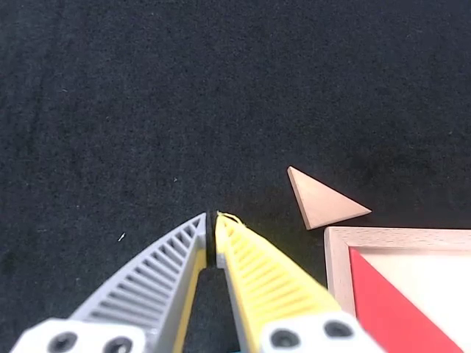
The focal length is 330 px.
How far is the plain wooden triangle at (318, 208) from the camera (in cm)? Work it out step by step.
Real size ≈ 2.5 cm
Opposite edges: (307, 229), (330, 188)
Size in the image = √((330 - 307)² + (229 - 188)²) = 47 px
Depth = focal length · real size / size in the image = 330 · 2.5 / 47 = 17.6 cm
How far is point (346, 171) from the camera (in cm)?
18.8
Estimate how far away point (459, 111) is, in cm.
20.6
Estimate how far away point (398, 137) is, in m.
0.197
